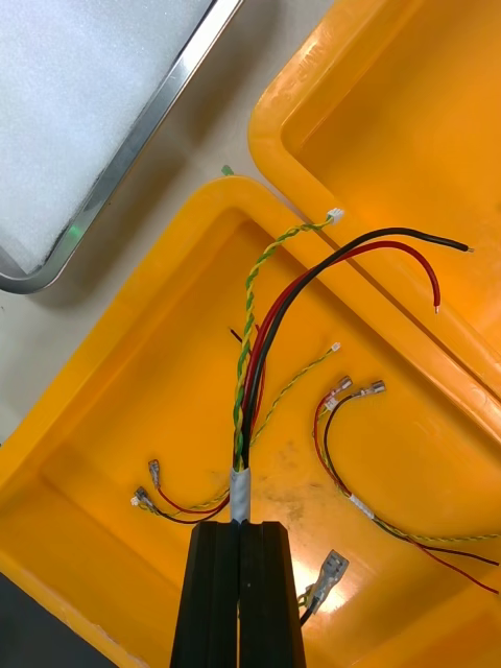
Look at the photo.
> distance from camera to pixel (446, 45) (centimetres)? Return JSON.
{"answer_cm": 22.1}
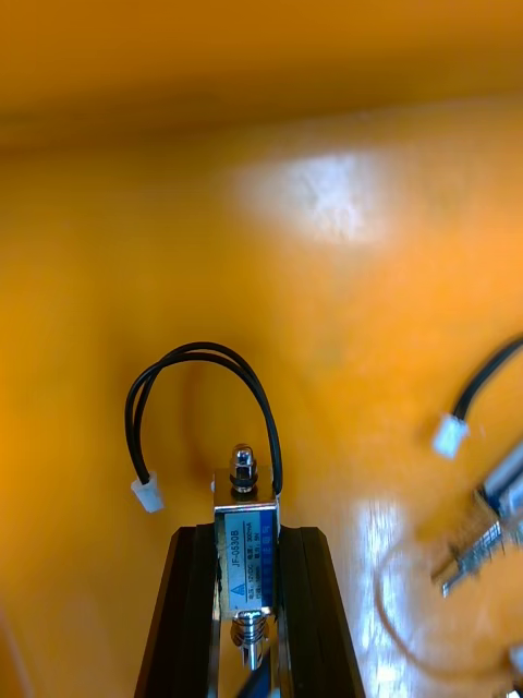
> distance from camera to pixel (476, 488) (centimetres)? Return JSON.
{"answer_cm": 11.3}
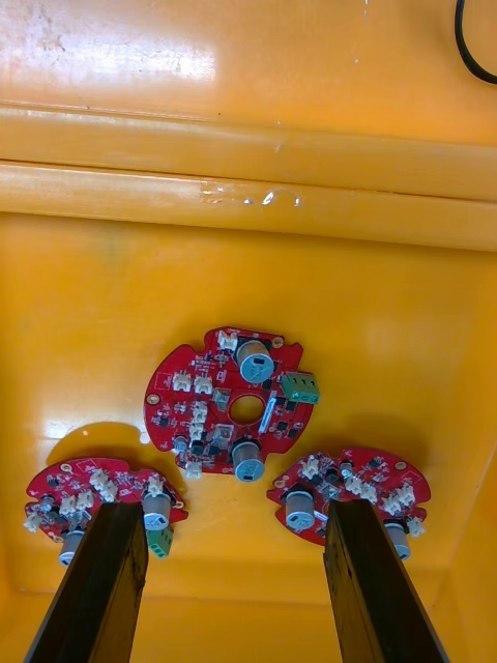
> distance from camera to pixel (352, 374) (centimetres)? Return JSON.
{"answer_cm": 21.6}
